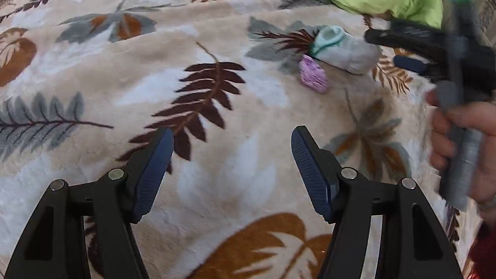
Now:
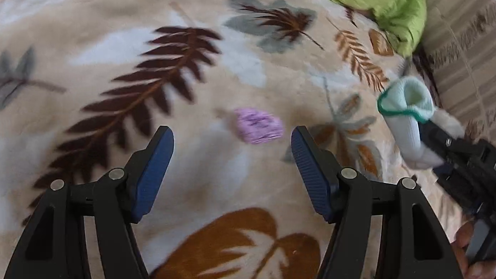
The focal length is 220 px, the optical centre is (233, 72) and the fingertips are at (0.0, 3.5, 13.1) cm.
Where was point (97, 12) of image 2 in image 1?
[132, 59]
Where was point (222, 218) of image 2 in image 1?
[254, 223]
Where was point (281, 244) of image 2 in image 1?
[309, 245]
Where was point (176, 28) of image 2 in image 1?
[203, 65]
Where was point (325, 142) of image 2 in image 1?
[349, 149]
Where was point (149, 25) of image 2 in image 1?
[179, 65]
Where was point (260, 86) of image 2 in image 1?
[284, 106]
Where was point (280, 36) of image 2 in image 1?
[299, 58]
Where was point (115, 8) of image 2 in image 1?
[148, 54]
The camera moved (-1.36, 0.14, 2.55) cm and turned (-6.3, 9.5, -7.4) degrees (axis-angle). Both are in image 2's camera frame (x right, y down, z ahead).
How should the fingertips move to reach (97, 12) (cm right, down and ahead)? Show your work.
In image 1: (132, 59)
Lens distortion: too large to triangulate
Depth by eye ≈ 15.4 cm
Right of the camera ≈ -11.4 cm
Down from the camera ≈ -5.0 cm
From the fingertips = (right, down, depth) - fingertips = (-11.4, -5.0, 15.4) - (0.0, 3.5, 13.1) = (-11.4, -8.5, 2.3) cm
Would the fingertips close on that exact spot? no
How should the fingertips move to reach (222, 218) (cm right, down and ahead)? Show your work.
In image 1: (254, 223)
Lens distortion: too large to triangulate
Depth by eye ≈ 11.7 cm
Right of the camera ≈ -0.7 cm
Down from the camera ≈ 9.3 cm
From the fingertips = (right, down, depth) - fingertips = (-0.7, 9.3, 11.7) - (0.0, 3.5, 13.1) = (-0.7, 5.8, -1.4) cm
Would the fingertips close on that exact spot? no
